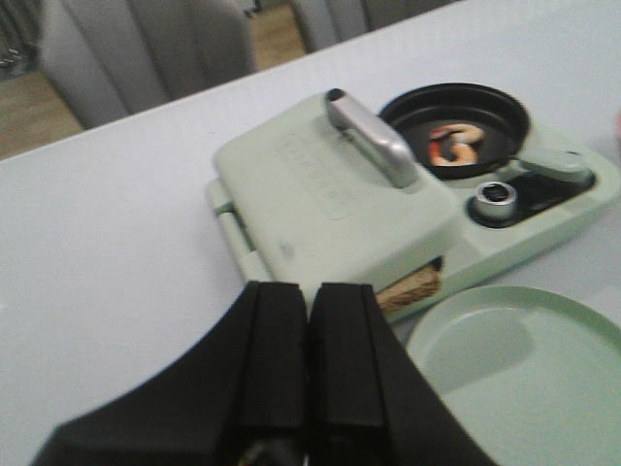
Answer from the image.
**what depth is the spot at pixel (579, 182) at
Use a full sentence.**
The distance from the camera to the spot at pixel (579, 182) is 44.9 cm.

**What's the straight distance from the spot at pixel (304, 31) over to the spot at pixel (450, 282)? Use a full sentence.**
A string stretched from the spot at pixel (304, 31) to the spot at pixel (450, 282) would measure 98.9 cm.

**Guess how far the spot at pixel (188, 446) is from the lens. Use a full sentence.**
Along the camera's viewing axis, the spot at pixel (188, 446) is 6.0 cm out.

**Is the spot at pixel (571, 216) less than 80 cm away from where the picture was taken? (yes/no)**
yes

